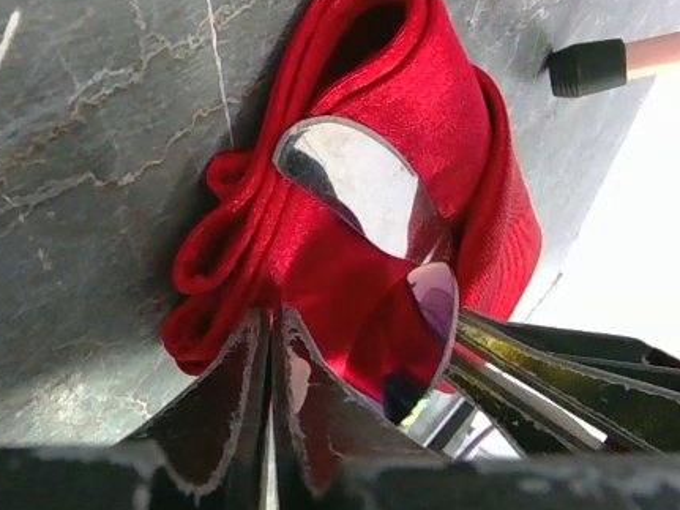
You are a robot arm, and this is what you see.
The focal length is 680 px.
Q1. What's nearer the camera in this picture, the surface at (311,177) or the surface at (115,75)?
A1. surface at (115,75)

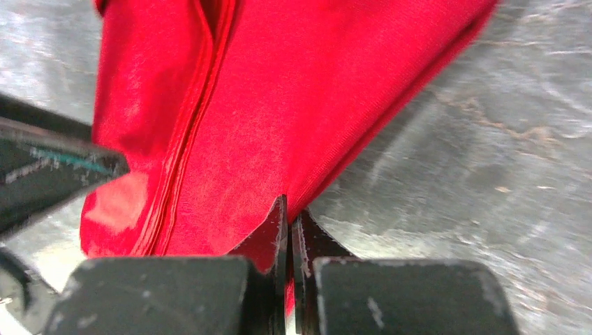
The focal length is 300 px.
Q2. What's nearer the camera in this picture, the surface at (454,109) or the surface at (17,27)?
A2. surface at (454,109)

